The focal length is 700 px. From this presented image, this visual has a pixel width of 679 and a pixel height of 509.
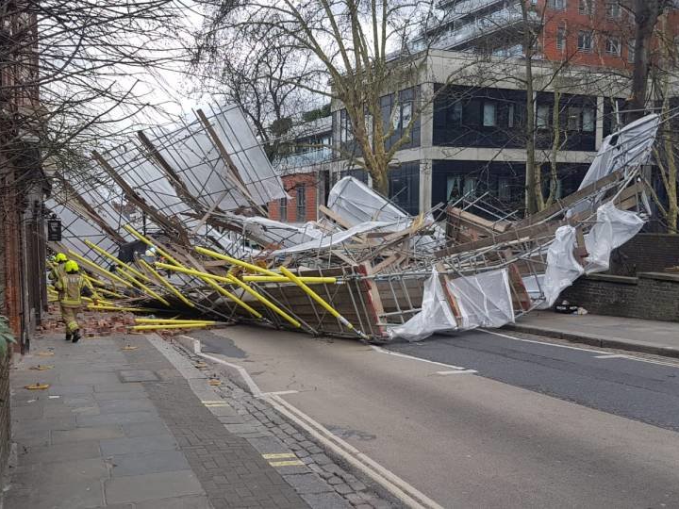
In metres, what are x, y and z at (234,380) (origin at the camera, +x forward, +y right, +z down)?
(10.67, -1.61, 1.93)

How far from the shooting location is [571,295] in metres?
18.8

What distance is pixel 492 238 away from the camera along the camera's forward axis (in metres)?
17.4

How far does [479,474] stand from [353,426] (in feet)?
6.48

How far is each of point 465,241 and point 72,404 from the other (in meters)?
12.8

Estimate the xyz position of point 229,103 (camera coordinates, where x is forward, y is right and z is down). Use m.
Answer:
(20.13, -3.18, -4.38)

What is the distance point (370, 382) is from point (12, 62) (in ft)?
23.4

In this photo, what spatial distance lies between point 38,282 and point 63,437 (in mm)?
11894

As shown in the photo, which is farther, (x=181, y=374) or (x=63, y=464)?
(x=181, y=374)

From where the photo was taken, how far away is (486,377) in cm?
1053

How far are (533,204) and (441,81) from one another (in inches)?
657

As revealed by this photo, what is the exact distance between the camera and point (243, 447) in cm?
675

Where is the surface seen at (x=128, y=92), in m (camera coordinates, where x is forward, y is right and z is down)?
(5.20, -1.58, -1.21)

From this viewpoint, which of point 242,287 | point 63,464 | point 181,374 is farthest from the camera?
point 242,287

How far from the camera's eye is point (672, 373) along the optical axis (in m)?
10.7

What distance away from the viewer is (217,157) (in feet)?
64.0

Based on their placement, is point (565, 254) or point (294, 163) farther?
point (294, 163)

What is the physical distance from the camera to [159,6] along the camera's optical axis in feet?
15.7

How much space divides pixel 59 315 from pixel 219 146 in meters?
6.53

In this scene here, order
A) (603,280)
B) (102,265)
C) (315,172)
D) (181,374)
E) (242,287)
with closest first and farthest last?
(181,374)
(242,287)
(603,280)
(102,265)
(315,172)

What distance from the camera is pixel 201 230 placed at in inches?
799

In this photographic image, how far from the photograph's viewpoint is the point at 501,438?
7.35 meters

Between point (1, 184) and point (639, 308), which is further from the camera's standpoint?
point (639, 308)
